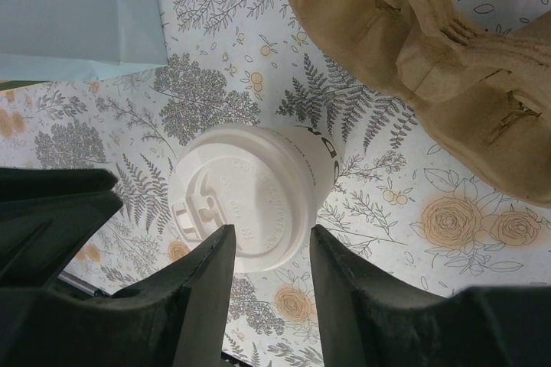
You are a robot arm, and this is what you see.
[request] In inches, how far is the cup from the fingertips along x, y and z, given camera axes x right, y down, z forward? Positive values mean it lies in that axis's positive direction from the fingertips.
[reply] -0.3, -1.0, 0.8
